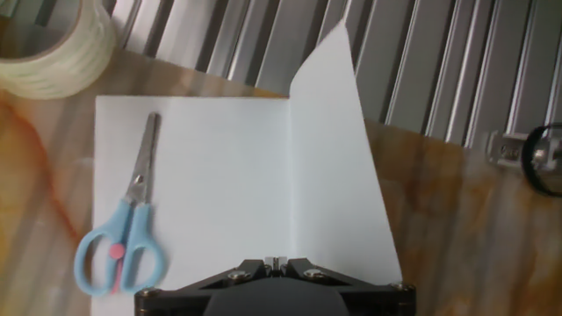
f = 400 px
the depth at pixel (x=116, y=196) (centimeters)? ~28.9 centimeters
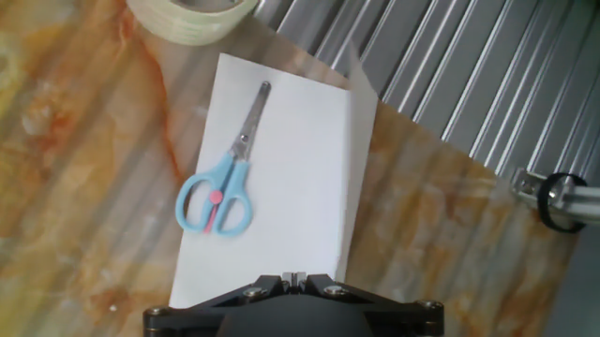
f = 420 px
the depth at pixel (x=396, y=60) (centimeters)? ~39.7 centimeters
